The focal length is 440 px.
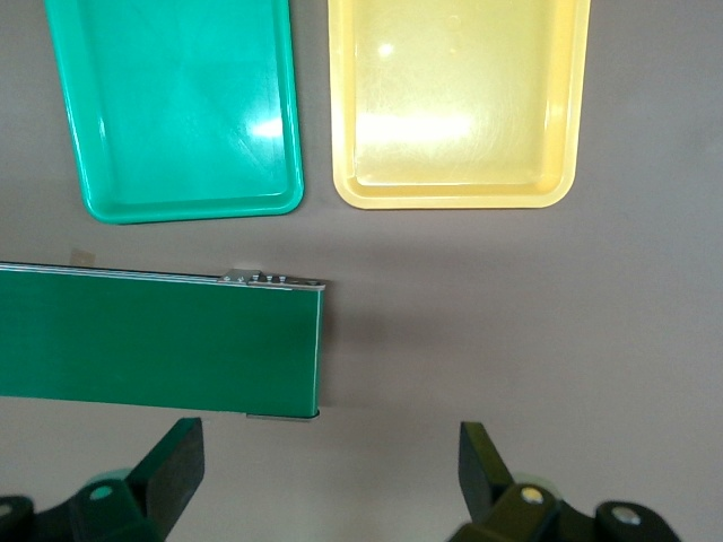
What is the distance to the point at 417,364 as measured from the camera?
1.811 feet

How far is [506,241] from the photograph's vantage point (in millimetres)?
517

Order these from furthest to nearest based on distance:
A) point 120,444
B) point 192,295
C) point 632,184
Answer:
point 120,444, point 632,184, point 192,295

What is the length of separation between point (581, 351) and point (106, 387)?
0.566 metres

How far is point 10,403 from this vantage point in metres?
0.577

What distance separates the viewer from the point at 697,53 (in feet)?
1.542

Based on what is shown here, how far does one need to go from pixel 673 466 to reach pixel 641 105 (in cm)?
46.5

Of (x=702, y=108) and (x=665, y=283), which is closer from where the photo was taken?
(x=702, y=108)

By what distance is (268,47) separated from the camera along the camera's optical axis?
18.82 inches

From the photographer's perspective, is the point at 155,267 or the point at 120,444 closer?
the point at 155,267

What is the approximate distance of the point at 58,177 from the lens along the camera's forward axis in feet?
1.686

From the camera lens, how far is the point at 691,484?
0.580m

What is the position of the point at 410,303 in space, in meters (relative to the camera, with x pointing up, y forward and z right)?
(-0.037, 0.536, 0.056)

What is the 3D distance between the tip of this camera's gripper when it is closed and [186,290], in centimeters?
35.4

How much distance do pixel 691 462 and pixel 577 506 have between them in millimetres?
158

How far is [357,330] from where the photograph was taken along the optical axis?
0.544m

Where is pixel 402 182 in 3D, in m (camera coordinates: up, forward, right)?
(0.105, 0.506, 0.044)

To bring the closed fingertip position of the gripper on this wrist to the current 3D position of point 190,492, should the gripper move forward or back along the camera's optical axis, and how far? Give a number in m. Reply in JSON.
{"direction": "back", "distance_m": 0.023}

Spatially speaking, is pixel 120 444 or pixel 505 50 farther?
pixel 120 444

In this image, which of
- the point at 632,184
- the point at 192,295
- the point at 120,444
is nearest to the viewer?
the point at 192,295

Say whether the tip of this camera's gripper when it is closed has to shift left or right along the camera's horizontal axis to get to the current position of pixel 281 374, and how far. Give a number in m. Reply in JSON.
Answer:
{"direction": "left", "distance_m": 0.082}

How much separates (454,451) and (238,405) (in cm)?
28.7

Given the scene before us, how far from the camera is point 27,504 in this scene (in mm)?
109

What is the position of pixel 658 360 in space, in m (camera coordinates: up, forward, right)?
(-0.111, 0.544, 0.369)

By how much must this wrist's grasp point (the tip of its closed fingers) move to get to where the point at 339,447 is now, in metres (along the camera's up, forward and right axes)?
(-0.173, 0.416, -0.022)

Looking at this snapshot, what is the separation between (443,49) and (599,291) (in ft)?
1.107

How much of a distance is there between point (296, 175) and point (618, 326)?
0.430 meters
